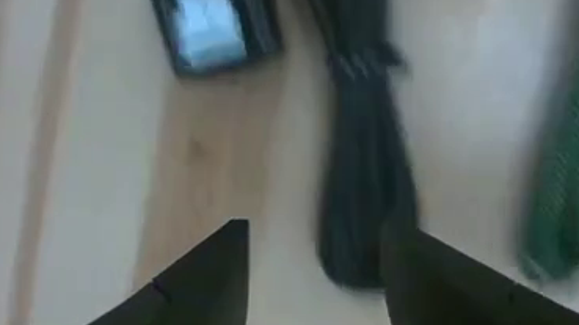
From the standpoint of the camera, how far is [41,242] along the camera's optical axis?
0.583 feet

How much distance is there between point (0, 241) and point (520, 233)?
0.175m

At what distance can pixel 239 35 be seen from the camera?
13.0 centimetres

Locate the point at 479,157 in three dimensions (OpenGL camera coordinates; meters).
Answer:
(0.058, 0.002, -0.160)

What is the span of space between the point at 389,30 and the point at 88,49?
9.8 cm

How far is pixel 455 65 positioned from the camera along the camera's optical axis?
0.515ft

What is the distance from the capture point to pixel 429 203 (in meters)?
0.163

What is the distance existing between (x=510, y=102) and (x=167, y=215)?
0.115 metres

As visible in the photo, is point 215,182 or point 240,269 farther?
point 215,182

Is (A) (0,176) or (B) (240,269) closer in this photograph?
(B) (240,269)

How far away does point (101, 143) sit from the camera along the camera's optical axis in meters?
0.171

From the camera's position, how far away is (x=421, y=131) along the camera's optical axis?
161 mm

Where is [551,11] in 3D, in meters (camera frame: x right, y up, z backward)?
(0.077, 0.045, -0.152)

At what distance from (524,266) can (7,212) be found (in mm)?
173

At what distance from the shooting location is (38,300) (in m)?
0.181

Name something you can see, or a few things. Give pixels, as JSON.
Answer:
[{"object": "black coiled cable", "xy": [358, 164]}]

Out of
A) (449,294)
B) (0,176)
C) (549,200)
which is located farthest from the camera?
(0,176)

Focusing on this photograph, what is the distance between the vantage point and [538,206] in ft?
0.501
